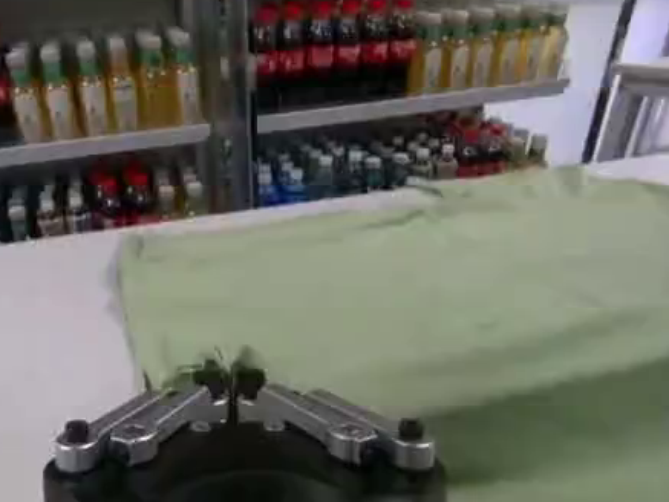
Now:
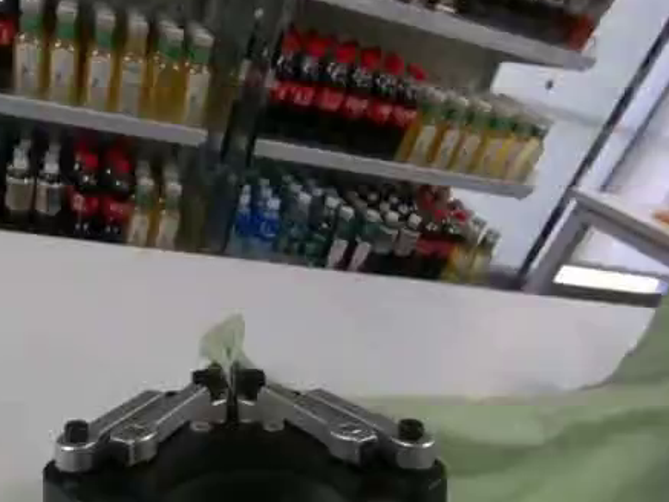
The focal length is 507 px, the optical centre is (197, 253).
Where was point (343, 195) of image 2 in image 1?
[366, 146]
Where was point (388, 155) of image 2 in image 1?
[398, 93]
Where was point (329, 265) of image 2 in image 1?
hidden
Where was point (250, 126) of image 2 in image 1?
[247, 106]
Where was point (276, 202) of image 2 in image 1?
[299, 173]
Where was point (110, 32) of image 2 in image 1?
[93, 60]
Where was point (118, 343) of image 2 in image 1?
[116, 309]
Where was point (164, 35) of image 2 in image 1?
[143, 47]
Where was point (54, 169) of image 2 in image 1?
[78, 202]
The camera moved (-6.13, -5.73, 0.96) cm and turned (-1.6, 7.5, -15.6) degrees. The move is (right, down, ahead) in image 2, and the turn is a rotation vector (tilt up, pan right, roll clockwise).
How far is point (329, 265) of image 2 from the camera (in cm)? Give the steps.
In image 1: hidden, so can't triangulate
Depth ≈ 142.2 cm
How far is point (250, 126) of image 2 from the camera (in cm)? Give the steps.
In image 1: (247, 106)
Lens distortion: small
Corrected for the turn = (247, 106) rotated by (1.6, -7.5, 15.6) degrees = (221, 102)
Shift in x = 221 − 250 = -29 px
Pixels from centre = 221 − 197 = 24 px
Depth = (focal length × move right − pixels from centre × move ahead) ÷ shift = (507 × (-6.13) − 24 × 0.96) ÷ (-29) = (-3107.91 − 23.04) ÷ (-29) = -3130.95 ÷ (-29) = 108.0 cm
